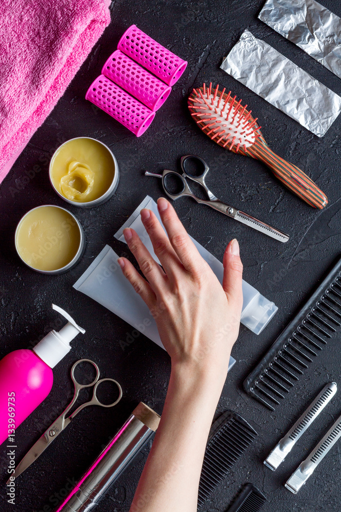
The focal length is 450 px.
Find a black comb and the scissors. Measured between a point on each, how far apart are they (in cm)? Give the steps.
Black comb: pixel (223, 450), depth ≈ 48.1 cm
Scissors: pixel (211, 195), depth ≈ 48.8 cm
Offset across the image ≈ 27.1 cm
Depth offset = 48.8 - 48.1 = 0.7 cm
Distance = √(offset across the image² + depth offset²) = √(27.1² + 0.7²) = 27.1 cm
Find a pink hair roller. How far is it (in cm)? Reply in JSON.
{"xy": [152, 55], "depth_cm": 47.2}
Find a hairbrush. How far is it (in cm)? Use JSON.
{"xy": [247, 138], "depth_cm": 47.4}
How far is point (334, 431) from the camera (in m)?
0.482
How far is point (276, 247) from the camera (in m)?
0.498
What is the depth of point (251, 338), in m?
0.496
